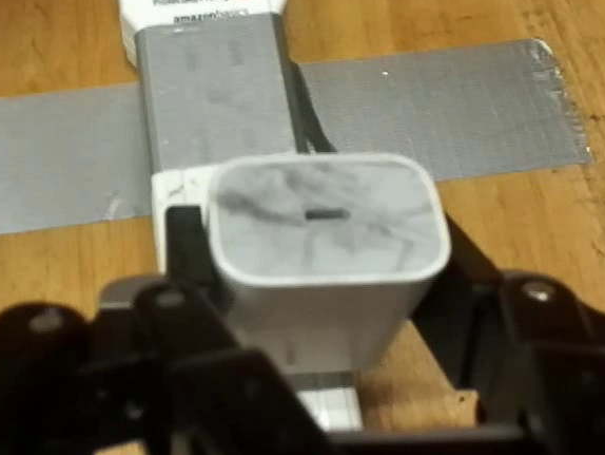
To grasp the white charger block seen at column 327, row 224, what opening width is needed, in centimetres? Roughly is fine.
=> 4 cm
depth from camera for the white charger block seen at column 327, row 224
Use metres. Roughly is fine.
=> 0.14 m
